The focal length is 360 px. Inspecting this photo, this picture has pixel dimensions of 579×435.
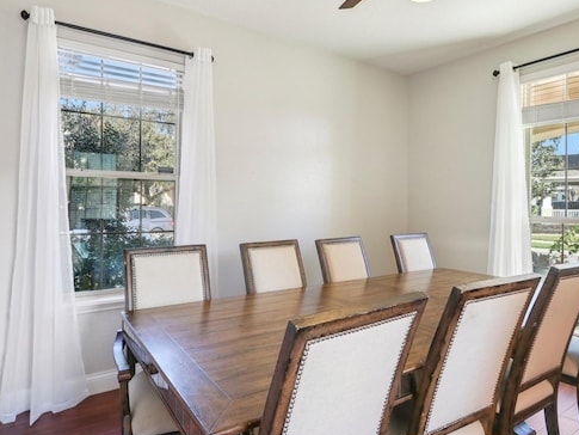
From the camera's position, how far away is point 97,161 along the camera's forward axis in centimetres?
245

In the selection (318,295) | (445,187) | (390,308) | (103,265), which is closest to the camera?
(390,308)

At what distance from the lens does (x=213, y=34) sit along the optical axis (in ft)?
9.21

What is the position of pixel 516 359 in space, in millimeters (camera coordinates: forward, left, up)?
(1513, -924, -575)

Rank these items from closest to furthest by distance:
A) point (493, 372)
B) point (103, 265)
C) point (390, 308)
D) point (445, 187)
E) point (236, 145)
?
point (390, 308) → point (493, 372) → point (103, 265) → point (236, 145) → point (445, 187)

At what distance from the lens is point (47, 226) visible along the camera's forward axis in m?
2.11

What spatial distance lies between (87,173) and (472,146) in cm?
335

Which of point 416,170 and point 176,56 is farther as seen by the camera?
point 416,170

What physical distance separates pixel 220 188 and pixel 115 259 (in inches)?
36.4

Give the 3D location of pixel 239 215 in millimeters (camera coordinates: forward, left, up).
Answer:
(3008, 417, 18)

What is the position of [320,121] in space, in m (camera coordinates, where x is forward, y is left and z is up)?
(3.48, -0.30, 0.93)

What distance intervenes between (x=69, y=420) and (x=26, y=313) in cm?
66

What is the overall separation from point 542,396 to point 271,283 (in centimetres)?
144

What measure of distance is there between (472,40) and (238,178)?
2385 mm

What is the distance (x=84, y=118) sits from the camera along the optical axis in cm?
239

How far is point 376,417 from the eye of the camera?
1.02 metres

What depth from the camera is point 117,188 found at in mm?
2541

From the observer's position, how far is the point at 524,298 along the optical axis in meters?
1.28

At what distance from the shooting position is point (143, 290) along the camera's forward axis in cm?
184

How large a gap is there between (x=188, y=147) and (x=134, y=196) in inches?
20.6

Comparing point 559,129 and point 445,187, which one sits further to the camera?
point 445,187

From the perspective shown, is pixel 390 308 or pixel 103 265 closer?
pixel 390 308

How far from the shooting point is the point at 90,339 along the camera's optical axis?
7.91ft
